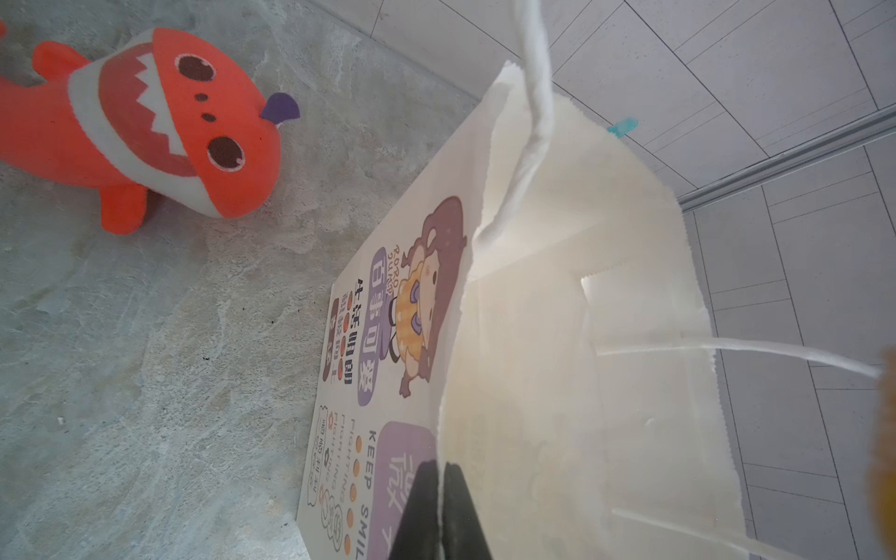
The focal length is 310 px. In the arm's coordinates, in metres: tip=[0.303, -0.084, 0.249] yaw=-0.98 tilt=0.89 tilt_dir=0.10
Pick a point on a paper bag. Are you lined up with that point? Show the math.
Paper bag: at (440, 358)
Spot straight below the gripper: (387, 456)
Error right in the image ≈ -0.005 m, ignoring height (the point only appears right of the landing spot because of the viewpoint)
Error up in the image ≈ 0.031 m
Image right, in the arm's axes = (cos(yaw), sin(yaw)) = (cos(-0.98), sin(-0.98)) = (0.557, -0.830)
Image up, in the arm's axes = (-sin(yaw), cos(yaw)) = (0.830, 0.557)
Move = error right × image right + error up × image up = -0.005 × (0.557, -0.830) + 0.031 × (0.830, 0.557) = (0.023, 0.021) m
Goal = tip + move = (0.303, -0.084) + (0.023, 0.021) = (0.326, -0.063) m
Distance to move = √(0.023² + 0.021²) = 0.031 m
Lined up (within 0.02 m)? 0.031 ≥ 0.02, so no
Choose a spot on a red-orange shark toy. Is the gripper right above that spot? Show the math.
Red-orange shark toy: at (157, 117)
Spot straight below the gripper: (387, 456)
Error right in the image ≈ -0.124 m
Error up in the image ≈ 0.188 m
Image right, in the arm's axes = (cos(yaw), sin(yaw)) = (cos(-0.98), sin(-0.98)) = (0.557, -0.830)
Image up, in the arm's axes = (-sin(yaw), cos(yaw)) = (0.830, 0.557)
Move = error right × image right + error up × image up = -0.124 × (0.557, -0.830) + 0.188 × (0.830, 0.557) = (0.087, 0.208) m
Goal = tip + move = (0.303, -0.084) + (0.087, 0.208) = (0.390, 0.124) m
Distance to move = √(0.087² + 0.208²) = 0.225 m
Lined up (within 0.02 m)? 0.225 ≥ 0.02, so no
